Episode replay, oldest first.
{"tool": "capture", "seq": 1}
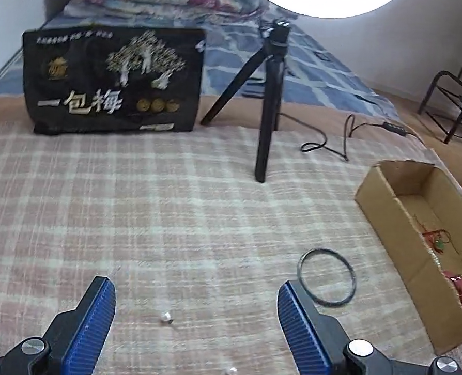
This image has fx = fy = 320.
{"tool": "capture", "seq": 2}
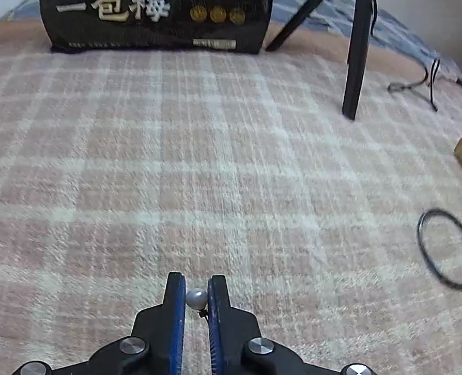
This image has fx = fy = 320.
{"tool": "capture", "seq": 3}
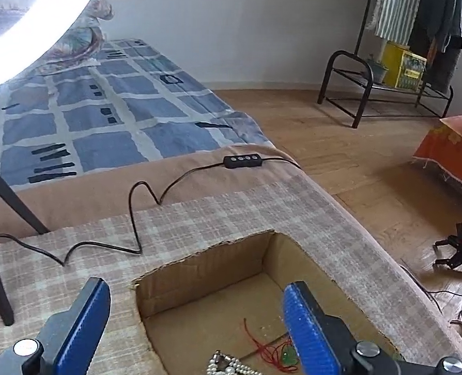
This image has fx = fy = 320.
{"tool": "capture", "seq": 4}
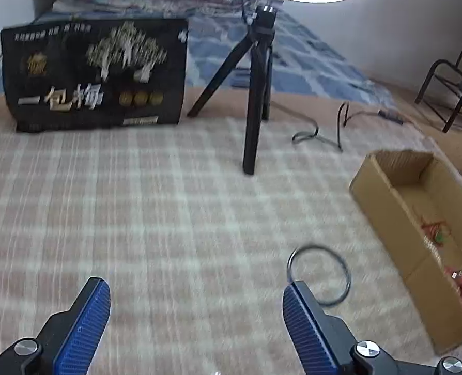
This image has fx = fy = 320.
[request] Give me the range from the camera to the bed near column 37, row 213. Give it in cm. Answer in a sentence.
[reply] Seen from the camera, the bed near column 37, row 213 lies at a depth of 27.4 centimetres.
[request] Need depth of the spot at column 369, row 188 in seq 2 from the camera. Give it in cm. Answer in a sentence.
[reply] The z-distance from the camera to the spot at column 369, row 188 in seq 2 is 22.4 centimetres.
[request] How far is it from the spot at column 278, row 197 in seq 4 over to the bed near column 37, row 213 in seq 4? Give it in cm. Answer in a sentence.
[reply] The straight-line distance between the spot at column 278, row 197 in seq 4 and the bed near column 37, row 213 in seq 4 is 26.5 centimetres.
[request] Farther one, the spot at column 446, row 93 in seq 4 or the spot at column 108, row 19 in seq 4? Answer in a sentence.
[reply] Between the spot at column 446, row 93 in seq 4 and the spot at column 108, row 19 in seq 4, the greater distance from the camera belongs to the spot at column 446, row 93 in seq 4.
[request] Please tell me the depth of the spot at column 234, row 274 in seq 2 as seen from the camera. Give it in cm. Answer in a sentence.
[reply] The camera sees the spot at column 234, row 274 in seq 2 at a depth of 15.9 centimetres.
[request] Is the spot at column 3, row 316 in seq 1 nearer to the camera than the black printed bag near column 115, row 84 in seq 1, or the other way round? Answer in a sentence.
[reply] Weighing the black printed bag near column 115, row 84 in seq 1 against the spot at column 3, row 316 in seq 1 for camera distance, the nearer is the spot at column 3, row 316 in seq 1.
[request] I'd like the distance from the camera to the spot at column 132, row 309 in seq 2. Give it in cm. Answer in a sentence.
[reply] The z-distance from the camera to the spot at column 132, row 309 in seq 2 is 13.5 centimetres.
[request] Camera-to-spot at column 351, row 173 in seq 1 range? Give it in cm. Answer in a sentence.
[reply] Measured from the camera, the spot at column 351, row 173 in seq 1 is 47.2 centimetres away.
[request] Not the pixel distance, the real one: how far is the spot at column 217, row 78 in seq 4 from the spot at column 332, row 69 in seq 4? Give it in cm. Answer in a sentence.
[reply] In the real scene, the spot at column 217, row 78 in seq 4 and the spot at column 332, row 69 in seq 4 are separated by 56.1 centimetres, point to point.
